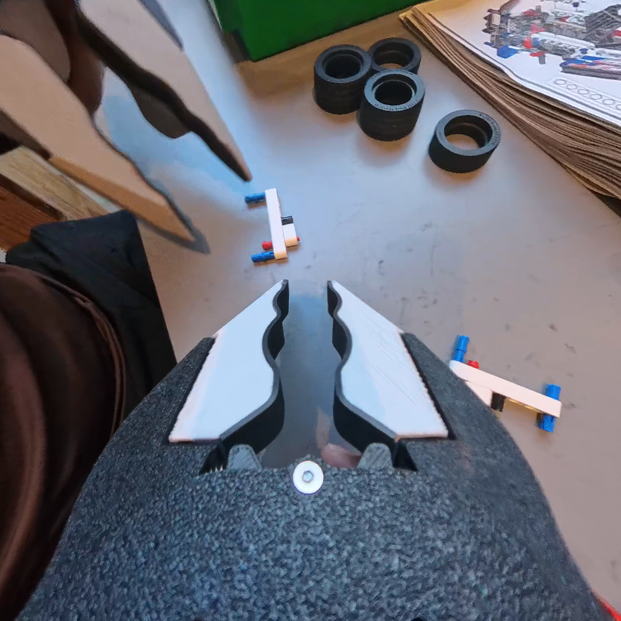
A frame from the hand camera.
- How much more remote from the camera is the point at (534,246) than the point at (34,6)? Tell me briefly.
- By about 5.0 cm.
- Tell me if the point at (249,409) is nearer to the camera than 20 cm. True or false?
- true
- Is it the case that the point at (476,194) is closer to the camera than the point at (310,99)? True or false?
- true
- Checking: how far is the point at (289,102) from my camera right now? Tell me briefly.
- The camera is 21.8 cm from the point at (289,102).
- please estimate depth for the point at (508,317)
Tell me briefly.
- 15.3 cm or so.
